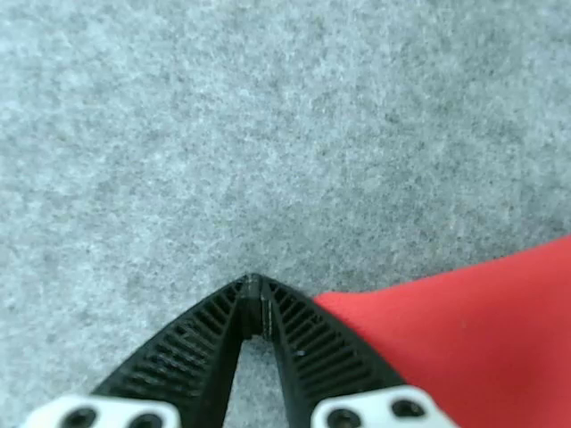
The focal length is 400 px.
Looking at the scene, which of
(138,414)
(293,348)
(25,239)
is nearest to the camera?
(138,414)

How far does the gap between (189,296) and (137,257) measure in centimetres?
2.0

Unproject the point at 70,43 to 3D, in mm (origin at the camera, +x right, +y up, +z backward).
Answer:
(-63, 51, -126)

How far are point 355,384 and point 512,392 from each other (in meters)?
0.061

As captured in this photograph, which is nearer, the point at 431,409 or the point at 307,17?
the point at 431,409

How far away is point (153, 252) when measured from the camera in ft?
0.414

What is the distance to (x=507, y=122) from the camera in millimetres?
129

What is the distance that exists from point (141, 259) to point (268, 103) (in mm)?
63

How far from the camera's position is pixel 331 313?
0.341ft

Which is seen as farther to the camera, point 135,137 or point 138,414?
point 135,137

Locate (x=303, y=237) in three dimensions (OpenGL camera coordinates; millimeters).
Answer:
(9, -9, -128)

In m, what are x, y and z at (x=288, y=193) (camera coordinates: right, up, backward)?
(0.004, 0.005, -0.127)

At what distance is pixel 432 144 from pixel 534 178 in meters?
0.035

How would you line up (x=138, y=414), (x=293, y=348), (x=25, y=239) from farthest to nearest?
(x=25, y=239) > (x=293, y=348) > (x=138, y=414)

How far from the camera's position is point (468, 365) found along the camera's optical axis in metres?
0.113

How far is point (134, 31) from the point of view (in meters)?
0.126

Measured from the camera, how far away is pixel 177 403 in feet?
0.257

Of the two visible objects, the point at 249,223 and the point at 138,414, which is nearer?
the point at 138,414

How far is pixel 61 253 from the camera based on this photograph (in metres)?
0.125

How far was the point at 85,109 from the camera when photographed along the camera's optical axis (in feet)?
0.413

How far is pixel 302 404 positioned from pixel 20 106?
0.118 metres

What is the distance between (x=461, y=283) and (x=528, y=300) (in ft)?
0.062

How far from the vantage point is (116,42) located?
0.126 meters
